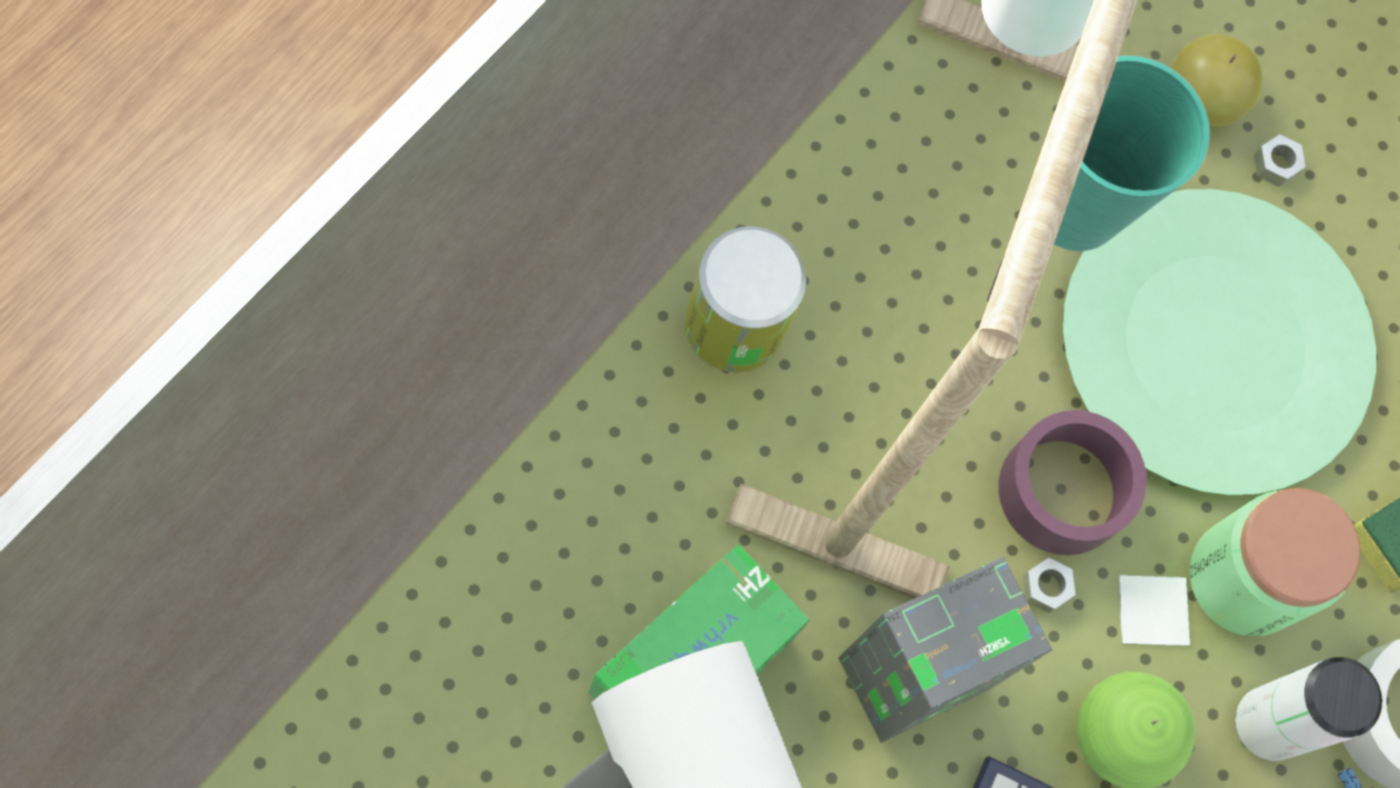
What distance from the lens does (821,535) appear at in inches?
56.61

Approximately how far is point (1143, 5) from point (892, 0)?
57.1cm

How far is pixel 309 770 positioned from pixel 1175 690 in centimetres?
59.2

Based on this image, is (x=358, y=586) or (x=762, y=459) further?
(x=358, y=586)

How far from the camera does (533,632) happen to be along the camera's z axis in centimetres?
140.8

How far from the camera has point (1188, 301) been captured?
5.022 feet

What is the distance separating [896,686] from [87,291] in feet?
4.615

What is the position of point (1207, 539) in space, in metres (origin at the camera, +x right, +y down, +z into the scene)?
(0.363, 0.104, 1.446)

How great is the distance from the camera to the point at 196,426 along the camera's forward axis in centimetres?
117.1

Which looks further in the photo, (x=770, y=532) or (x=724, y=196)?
(x=724, y=196)

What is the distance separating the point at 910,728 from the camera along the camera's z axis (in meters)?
1.410

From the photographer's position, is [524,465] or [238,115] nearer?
[524,465]

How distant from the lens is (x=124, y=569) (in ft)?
4.089

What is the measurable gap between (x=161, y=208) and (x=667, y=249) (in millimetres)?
724

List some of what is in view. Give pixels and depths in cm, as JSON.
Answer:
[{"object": "can", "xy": [744, 299], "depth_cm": 137.9}]

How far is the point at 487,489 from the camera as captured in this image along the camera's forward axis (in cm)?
143.4

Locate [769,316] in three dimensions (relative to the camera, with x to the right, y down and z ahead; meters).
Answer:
(0.047, -0.053, 1.377)

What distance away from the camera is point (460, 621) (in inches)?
55.29
